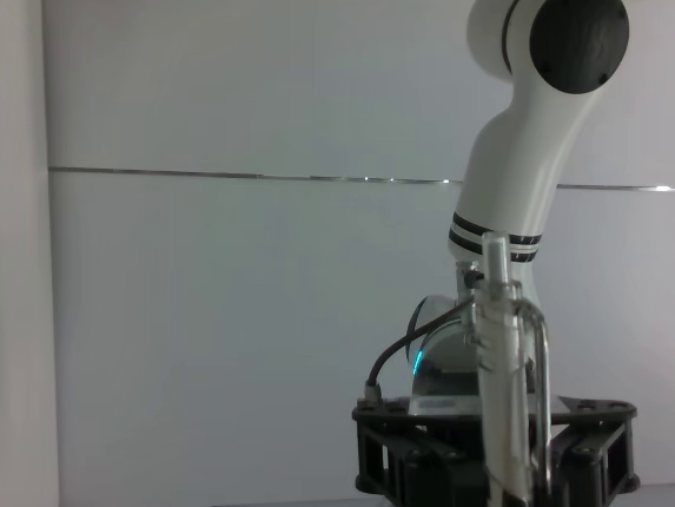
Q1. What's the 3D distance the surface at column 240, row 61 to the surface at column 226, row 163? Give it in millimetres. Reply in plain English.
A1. Straight-line distance, the surface at column 240, row 61 to the surface at column 226, row 163: 108 mm.

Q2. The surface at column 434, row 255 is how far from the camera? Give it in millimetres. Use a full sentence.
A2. The estimated depth of the surface at column 434, row 255 from the camera is 839 mm.

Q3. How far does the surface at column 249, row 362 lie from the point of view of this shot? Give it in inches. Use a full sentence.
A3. The distance between the lens and the surface at column 249, row 362 is 32.8 in.

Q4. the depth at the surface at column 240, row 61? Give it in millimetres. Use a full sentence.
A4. The estimated depth of the surface at column 240, row 61 from the camera is 753 mm.

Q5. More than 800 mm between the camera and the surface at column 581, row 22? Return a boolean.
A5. False

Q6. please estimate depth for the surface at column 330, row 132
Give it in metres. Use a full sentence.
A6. Measured from the camera, the surface at column 330, row 132 is 0.786 m away.

